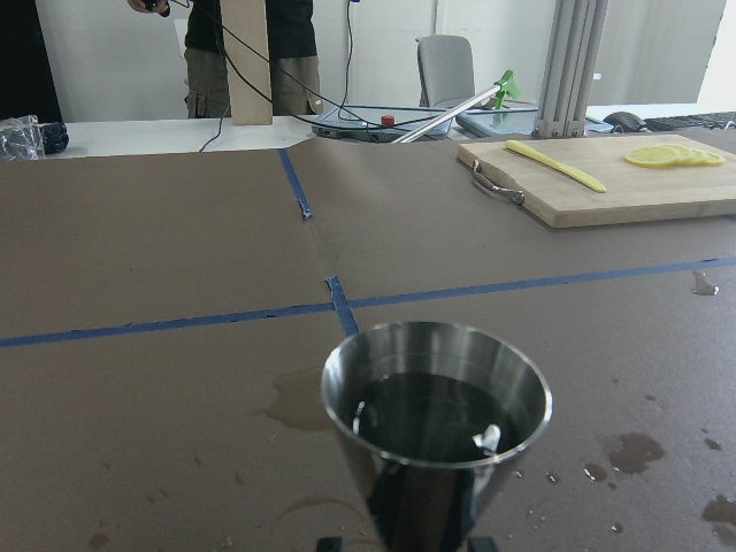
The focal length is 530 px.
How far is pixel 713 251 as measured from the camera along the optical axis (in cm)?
44.9

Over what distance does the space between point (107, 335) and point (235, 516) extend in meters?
0.165

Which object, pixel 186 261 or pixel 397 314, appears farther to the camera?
pixel 186 261

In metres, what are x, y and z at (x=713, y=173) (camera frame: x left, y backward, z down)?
(-0.378, -0.584, -0.116)

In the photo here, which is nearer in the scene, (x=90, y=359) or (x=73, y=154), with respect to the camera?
(x=90, y=359)

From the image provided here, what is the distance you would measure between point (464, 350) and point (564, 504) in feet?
0.446

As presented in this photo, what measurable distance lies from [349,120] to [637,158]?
0.697 metres

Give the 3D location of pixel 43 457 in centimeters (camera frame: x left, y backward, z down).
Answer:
(14.9, -24.4, 8.2)

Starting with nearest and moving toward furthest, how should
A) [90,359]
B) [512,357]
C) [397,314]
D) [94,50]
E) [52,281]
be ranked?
1. [512,357]
2. [90,359]
3. [397,314]
4. [52,281]
5. [94,50]

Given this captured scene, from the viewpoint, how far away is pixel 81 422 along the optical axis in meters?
0.263

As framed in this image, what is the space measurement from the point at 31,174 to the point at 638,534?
654mm

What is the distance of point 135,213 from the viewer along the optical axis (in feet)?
1.637

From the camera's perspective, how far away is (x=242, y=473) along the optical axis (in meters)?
0.237

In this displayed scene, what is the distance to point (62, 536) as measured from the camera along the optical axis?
209 mm

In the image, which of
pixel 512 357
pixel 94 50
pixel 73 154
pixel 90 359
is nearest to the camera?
pixel 512 357

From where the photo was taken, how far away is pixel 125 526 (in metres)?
0.214

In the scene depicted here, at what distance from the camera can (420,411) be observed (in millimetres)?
134

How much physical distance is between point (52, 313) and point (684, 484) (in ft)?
1.216

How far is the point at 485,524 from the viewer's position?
217mm

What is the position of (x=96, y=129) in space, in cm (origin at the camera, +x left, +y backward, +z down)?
(60.6, -118.9, -33.4)

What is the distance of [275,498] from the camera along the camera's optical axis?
0.742 feet

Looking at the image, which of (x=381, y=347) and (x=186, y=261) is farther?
(x=186, y=261)

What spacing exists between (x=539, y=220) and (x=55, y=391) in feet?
1.340
